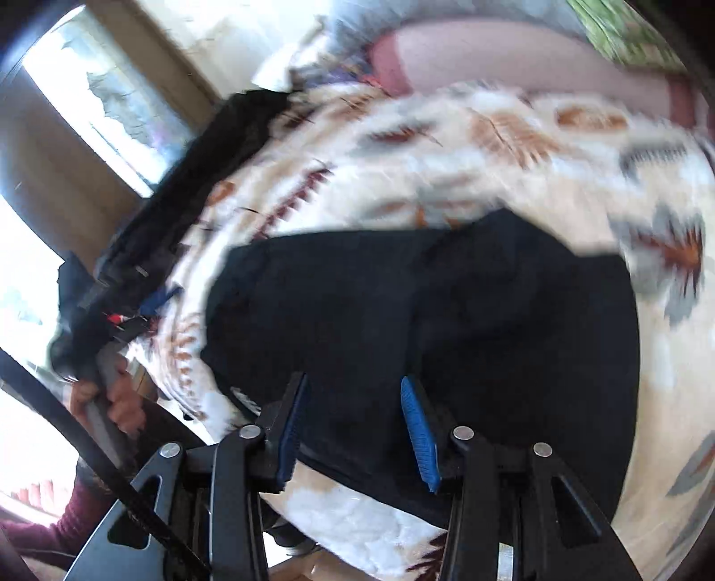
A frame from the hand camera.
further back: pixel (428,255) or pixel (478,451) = pixel (428,255)
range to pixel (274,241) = 10.9 in
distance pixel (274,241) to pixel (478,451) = 10.5 in
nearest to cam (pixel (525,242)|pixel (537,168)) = pixel (525,242)
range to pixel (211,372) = 9.7 in
